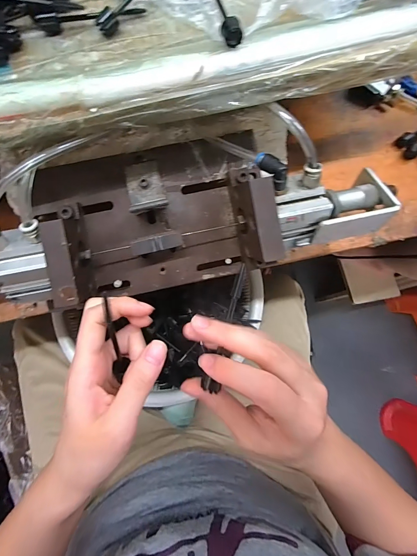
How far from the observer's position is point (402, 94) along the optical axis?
14.69 inches

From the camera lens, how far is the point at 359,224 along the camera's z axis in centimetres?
27.2

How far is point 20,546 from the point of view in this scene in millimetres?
223

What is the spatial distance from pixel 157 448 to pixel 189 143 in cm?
40.2

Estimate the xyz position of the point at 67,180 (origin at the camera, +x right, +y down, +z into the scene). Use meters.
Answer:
(-0.149, -0.105, 0.275)

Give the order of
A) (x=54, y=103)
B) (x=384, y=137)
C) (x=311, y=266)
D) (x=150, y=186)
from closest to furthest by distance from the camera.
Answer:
(x=54, y=103), (x=150, y=186), (x=384, y=137), (x=311, y=266)

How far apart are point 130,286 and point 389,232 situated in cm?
30.9

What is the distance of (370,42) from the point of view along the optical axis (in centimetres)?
21.7

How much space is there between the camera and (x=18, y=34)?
18.7cm

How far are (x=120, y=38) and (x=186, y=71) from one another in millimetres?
75

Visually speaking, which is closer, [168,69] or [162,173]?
[168,69]

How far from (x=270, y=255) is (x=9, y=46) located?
0.881 feet

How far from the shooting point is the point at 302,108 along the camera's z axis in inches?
14.21

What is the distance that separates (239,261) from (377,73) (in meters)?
0.204

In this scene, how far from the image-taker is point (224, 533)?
0.859ft

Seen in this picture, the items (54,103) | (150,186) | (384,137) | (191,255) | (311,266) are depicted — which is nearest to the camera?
(54,103)

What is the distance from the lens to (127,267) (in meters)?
0.299

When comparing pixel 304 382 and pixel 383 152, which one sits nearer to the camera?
pixel 304 382

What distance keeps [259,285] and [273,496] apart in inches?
10.74

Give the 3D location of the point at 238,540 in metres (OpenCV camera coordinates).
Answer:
(0.018, 0.191, 0.257)

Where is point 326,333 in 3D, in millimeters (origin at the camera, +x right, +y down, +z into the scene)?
(398, 169, 1101)

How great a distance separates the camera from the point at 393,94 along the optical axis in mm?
367

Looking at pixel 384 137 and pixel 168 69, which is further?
pixel 384 137
